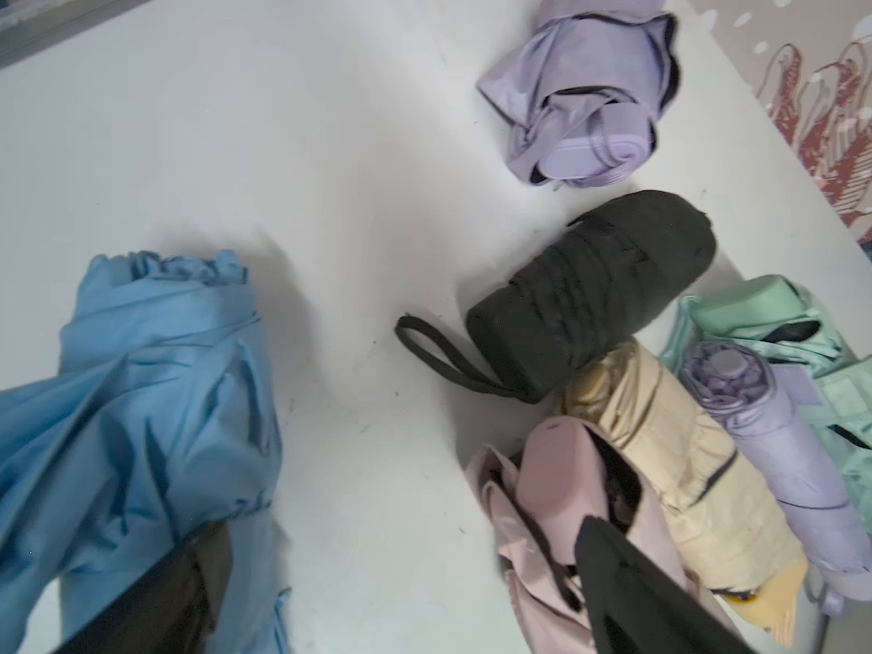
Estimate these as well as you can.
Q: What's the approach-axis offset to the blue stray at (121,430) from the fingertips? (in m) Number only.
A: 0.011
Q: Tell me the sideways distance I'd have to cover to line up with the blue stray at (121,430). (in m)
A: left: 0.072
Q: vertical offset, wrist-cam image, gripper line to the blue stray at (121,430)
(in m)
A: up: 0.023
